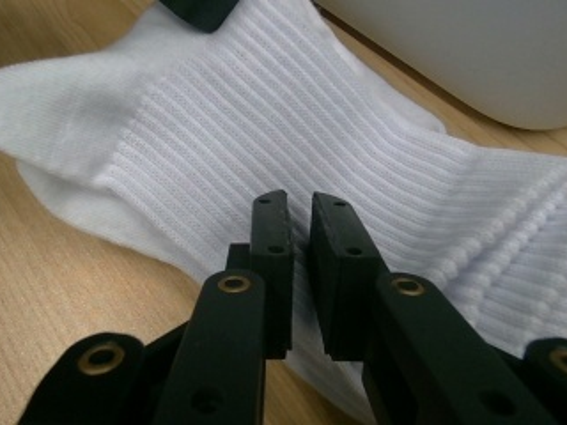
Q: Quick one: depth of the spot at pixel column 420, row 314?
A: 0.062 m
Q: Is the camera more than 0.08 m away from the ribbed cuff at pixel column 247, row 133?
A: Yes
Q: What distance is the spot at pixel column 449, row 151 from the camera at?
A: 0.126 m
Q: between the spot at pixel column 383, row 303 and the spot at pixel column 190, row 121 which is further from camera
A: The spot at pixel column 190, row 121
Q: How far apart are the ribbed cuff at pixel column 247, row 133 and the spot at pixel column 449, row 151 in real space, point to point?
A: 0.065 m
Q: What's the camera depth reading for the spot at pixel column 532, row 179?
A: 0.116 m
